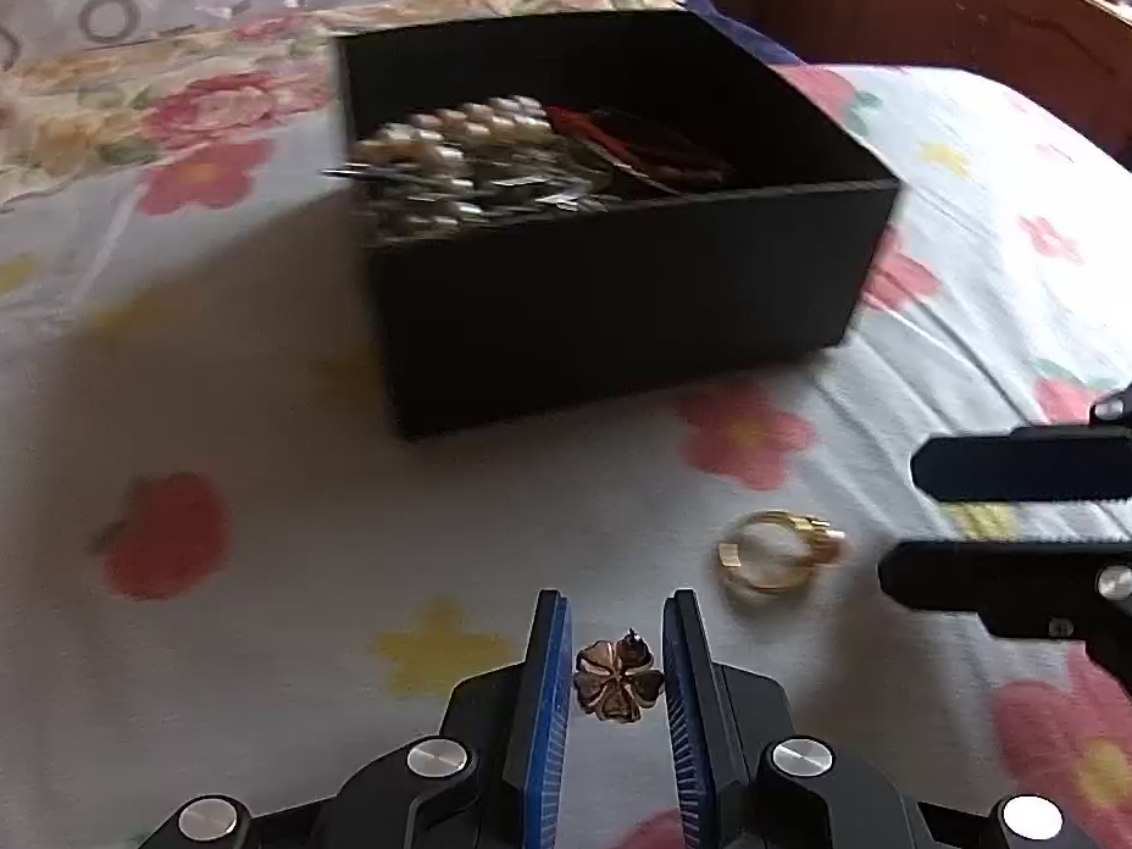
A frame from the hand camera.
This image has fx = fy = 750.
Query: The black box at (x=548, y=310) — depth?
a) 6.2in b) 3.1in c) 12.6in
Result: a) 6.2in
Query: Check the length of the jewelry at (x=819, y=542).
a) 0.3in b) 1.1in c) 0.4in d) 0.7in
Result: b) 1.1in
Query: Find the distance between the floral quilt at (x=87, y=542) and the camera.
a) 3.2in b) 10.0in c) 5.7in d) 1.8in
Result: c) 5.7in
Query: What's the depth to the jewelry at (x=819, y=542)?
a) 14.2in b) 9.4in c) 4.1in d) 6.2in
Result: d) 6.2in
